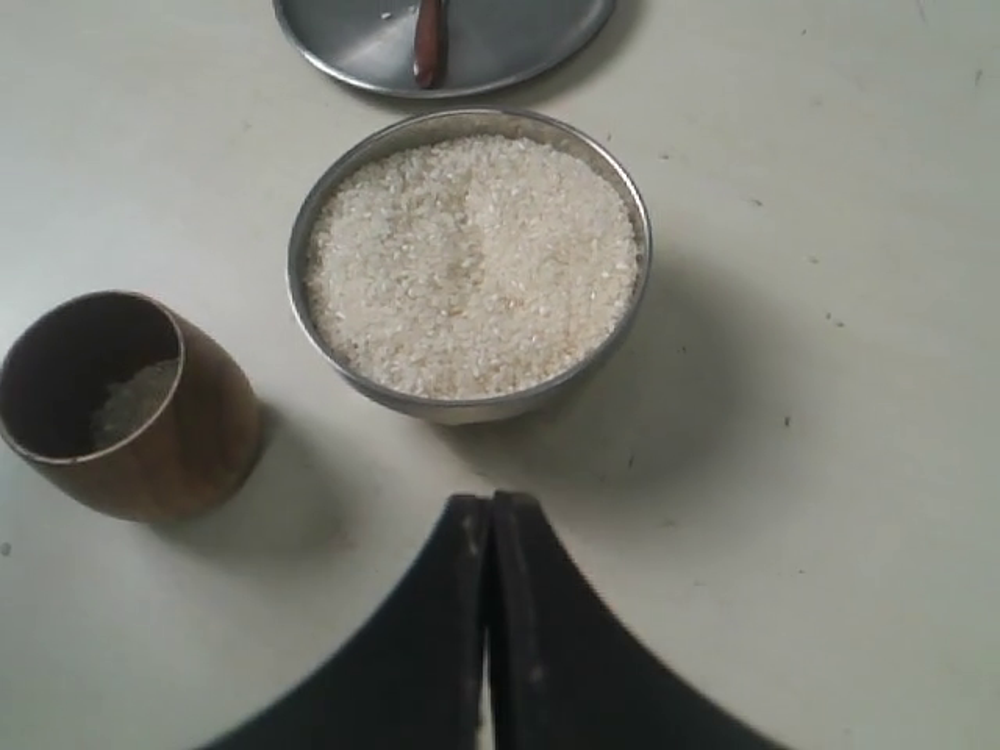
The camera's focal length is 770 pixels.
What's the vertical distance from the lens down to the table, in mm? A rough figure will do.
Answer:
It's 300mm up.
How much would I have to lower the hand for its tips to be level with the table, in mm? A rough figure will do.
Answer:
The drop is 180mm.
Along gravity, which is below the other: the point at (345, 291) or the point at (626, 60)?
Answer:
The point at (626, 60) is lower.
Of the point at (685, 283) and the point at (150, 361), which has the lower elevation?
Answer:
It's the point at (685, 283).
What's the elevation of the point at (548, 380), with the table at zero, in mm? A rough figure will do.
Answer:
It's 65mm up.
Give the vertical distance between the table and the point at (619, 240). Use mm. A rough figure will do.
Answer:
Its height is 56mm.
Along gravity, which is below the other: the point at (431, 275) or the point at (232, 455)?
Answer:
It's the point at (232, 455).
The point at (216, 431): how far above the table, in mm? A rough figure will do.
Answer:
It's 49mm up.
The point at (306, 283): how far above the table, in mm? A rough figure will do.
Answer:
It's 58mm up.
